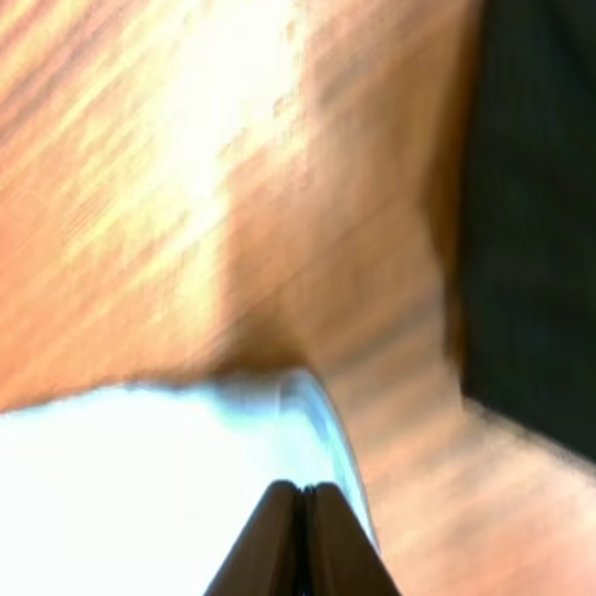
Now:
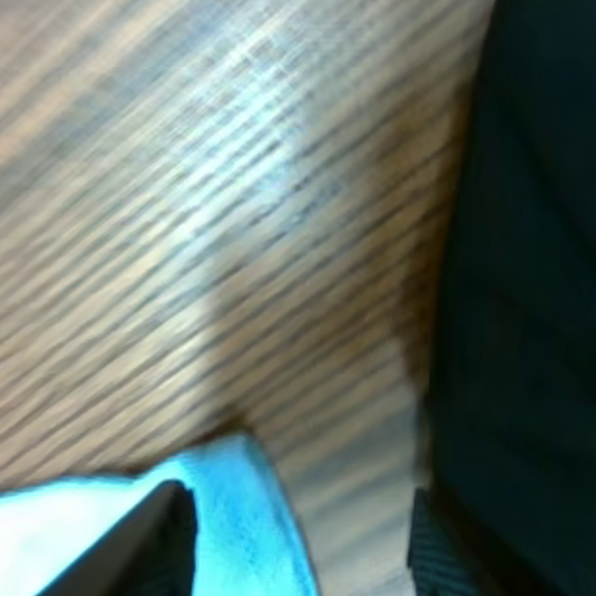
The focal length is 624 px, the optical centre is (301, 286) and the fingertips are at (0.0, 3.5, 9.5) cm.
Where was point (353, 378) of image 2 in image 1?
[376, 259]
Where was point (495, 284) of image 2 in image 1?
[517, 151]
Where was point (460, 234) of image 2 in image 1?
[487, 100]
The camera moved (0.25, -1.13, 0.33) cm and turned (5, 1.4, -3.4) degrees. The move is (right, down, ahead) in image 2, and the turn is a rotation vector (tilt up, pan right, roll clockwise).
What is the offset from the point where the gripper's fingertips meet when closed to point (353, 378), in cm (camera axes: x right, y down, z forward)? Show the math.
Same point in image 1: (376, 259)
Lens distortion: small
Without the rotation = (376, 259) rotated by (-5, -1.4, 3.4) degrees = (360, 317)
Parallax in y = 317 − 378 = -61 px
Pixels from centre = 317 − 286 = 31 px
Depth = (focal length × move down − pixels from centre × move ahead) / parallax = (624 × (-1.13) − 31 × 0.33) / (-61) = (-705.12 − 10.23) / (-61) = -715.35 / (-61) = 11.7 cm
Right of the camera = (x − centre x) × depth / focal length = (353 − 301) × 11.7 / 624 = 1.0 cm
Down from the camera = (y − centre y) × depth / focal length = (378 − 286) × 11.7 / 624 = 1.7 cm
Offset = (right, down, depth) − fingertips = (1.0, 1.7, 11.7) − (0.0, 3.5, 9.5) = (1.0, -1.8, 2.2) cm
If I closed now, would that point be between the fingertips? no
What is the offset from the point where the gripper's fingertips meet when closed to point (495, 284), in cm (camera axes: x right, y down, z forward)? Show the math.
Same point in image 1: (517, 151)
Lens distortion: small
Without the rotation = (517, 151) rotated by (-5, -1.4, 3.4) degrees = (503, 220)
Parallax in y = 220 − 284 = -64 px
Pixels from centre = 220 − 286 = -66 px
Depth = (focal length × move down − pixels from centre × move ahead) / parallax = (624 × (-1.13) − (-66) × 0.33) / (-64) = (-705.12 − (-21.78)) / (-64) = -683.34 / (-64) = 10.7 cm
Right of the camera = (x − centre x) × depth / focal length = (495 − 301) × 10.7 / 624 = 3.3 cm
Down from the camera = (y − centre y) × depth / focal length = (284 − 286) × 10.7 / 624 = 0.0 cm
Offset = (right, down, depth) − fingertips = (3.3, 0.0, 10.7) − (0.0, 3.5, 9.5) = (3.3, -3.5, 1.2) cm
If I closed now, would that point be between the fingertips? no
